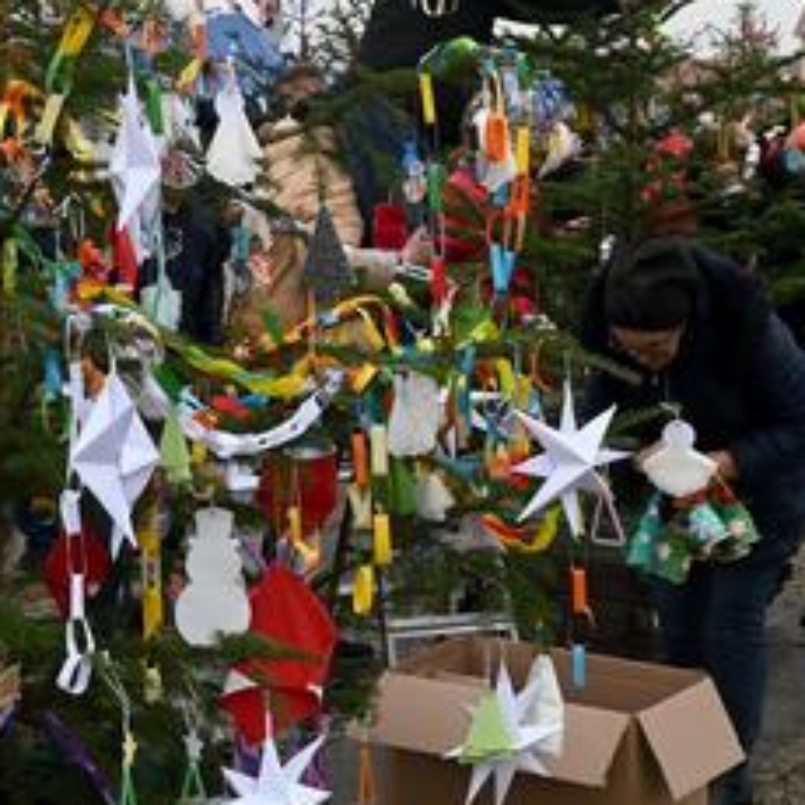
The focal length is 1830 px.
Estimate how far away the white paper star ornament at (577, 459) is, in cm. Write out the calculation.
Edge pixels: (569, 402), (569, 526)
Physical span ≈ 23.7 cm
Span in the image = 526 - 402 = 124 px
Distance = focal length × physical span / span in the image = 1830 × 23.7 / 124 = 349.8 cm
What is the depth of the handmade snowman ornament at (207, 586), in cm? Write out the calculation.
Edge pixels: (199, 509), (217, 646)
Physical span ≈ 24.4 cm
Span in the image = √((217 - 199)² + (646 - 509)²) = 138 px
Distance = focal length × physical span / span in the image = 1830 × 24.4 / 138 = 323.6 cm
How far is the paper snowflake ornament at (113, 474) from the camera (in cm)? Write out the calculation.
Edge pixels: (111, 373), (114, 552)
Physical span ≈ 28.6 cm
Span in the image = √((114 - 111)² + (552 - 373)²) = 179 px
Distance = focal length × physical span / span in the image = 1830 × 28.6 / 179 = 292.4 cm
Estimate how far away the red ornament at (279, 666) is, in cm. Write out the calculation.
Edge pixels: (288, 565), (244, 746)
Physical span ≈ 34.1 cm
Span in the image = √((288 - 244)² + (746 - 565)²) = 186 px
Distance = focal length × physical span / span in the image = 1830 × 34.1 / 186 = 335.5 cm
